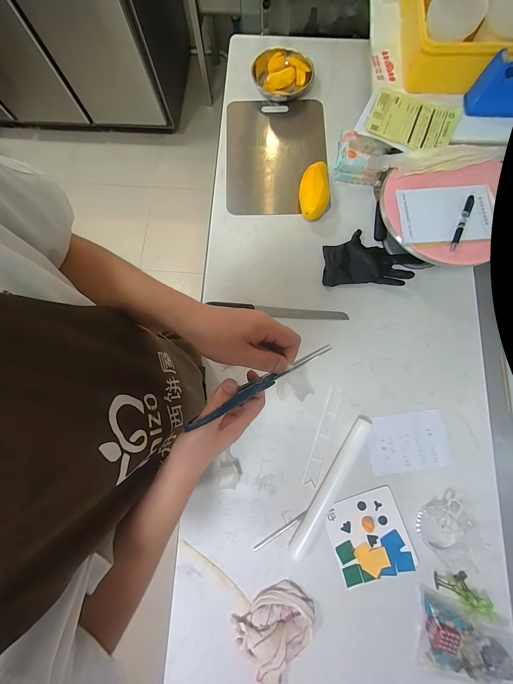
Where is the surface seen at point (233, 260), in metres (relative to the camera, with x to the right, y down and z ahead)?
(-0.062, -0.219, 0.666)

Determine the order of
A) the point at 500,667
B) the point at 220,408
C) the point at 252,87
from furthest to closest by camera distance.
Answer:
the point at 252,87
the point at 500,667
the point at 220,408

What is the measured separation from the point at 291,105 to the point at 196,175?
1165 millimetres

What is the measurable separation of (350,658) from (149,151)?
2639 millimetres

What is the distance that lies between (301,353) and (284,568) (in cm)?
48.1

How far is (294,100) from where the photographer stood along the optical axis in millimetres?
757

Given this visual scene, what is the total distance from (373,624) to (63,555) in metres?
0.684

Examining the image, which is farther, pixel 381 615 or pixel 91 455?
pixel 381 615

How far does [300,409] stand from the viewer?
0.605 meters

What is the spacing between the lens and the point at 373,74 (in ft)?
1.940

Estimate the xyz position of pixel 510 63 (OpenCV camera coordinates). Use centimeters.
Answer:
(50.4, -55.2, 48.9)

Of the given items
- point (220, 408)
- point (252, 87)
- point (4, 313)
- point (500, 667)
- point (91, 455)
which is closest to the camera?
point (4, 313)

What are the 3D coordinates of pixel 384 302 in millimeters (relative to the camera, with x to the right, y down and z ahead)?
(338, -104, 648)

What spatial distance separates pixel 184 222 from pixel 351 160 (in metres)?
1.342

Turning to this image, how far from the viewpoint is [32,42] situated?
140.4 cm

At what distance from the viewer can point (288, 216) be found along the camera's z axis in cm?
69.8

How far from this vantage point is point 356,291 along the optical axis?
653 mm

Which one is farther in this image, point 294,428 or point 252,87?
point 252,87

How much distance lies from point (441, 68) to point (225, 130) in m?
0.541

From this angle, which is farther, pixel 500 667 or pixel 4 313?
pixel 500 667

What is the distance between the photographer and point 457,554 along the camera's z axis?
52.7 centimetres

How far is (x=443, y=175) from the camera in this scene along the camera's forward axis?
55.5 cm

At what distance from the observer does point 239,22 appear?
1558 millimetres
